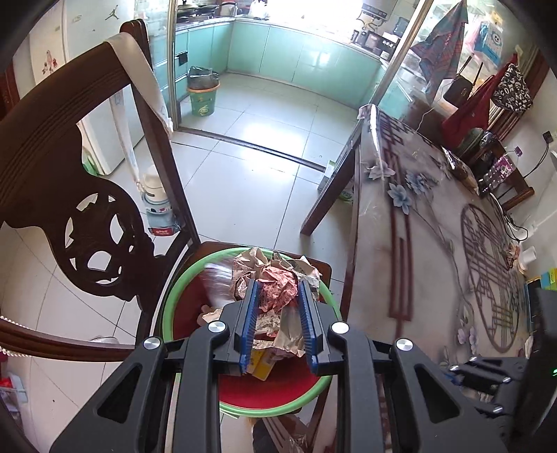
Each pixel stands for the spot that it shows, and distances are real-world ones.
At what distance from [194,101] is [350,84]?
1694 millimetres

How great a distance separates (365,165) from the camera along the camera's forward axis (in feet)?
1.29

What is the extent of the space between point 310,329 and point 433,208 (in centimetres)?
41.2

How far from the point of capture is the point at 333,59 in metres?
1.67

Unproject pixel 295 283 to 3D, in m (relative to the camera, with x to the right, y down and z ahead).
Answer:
(0.010, 0.030, 0.132)

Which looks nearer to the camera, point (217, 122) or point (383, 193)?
point (383, 193)

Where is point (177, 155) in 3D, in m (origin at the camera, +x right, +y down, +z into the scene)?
(-0.668, -0.521, 1.227)

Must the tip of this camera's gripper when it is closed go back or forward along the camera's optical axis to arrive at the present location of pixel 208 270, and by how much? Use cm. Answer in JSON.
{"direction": "forward", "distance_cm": 16.0}

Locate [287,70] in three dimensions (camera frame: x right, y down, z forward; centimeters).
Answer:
(9.9, -187.7, 192.8)

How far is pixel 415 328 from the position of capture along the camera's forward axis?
22.1 cm

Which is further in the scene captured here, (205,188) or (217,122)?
(217,122)

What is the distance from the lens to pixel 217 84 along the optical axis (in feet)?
4.23

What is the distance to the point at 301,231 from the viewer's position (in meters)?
1.12

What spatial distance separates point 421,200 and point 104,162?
1545 millimetres

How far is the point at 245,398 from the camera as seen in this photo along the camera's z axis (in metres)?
0.25

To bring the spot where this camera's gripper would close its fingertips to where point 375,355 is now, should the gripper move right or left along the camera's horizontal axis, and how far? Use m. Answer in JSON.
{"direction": "right", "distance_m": 0.037}

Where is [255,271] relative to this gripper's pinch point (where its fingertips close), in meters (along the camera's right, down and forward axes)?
(-0.016, -0.010, 0.015)

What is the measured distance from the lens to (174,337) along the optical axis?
236 millimetres

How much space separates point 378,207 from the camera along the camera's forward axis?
1.020 ft

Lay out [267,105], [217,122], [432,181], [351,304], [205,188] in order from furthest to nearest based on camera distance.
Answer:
[267,105], [217,122], [205,188], [432,181], [351,304]

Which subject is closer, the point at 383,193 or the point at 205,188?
the point at 383,193

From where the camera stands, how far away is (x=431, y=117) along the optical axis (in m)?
0.81

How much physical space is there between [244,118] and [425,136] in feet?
4.39

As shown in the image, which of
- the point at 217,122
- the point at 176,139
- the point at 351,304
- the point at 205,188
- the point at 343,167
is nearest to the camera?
the point at 351,304

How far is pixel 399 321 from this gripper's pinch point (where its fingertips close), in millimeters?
191

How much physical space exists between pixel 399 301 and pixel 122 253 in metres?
0.42

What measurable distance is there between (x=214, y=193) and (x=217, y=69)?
1.80 metres
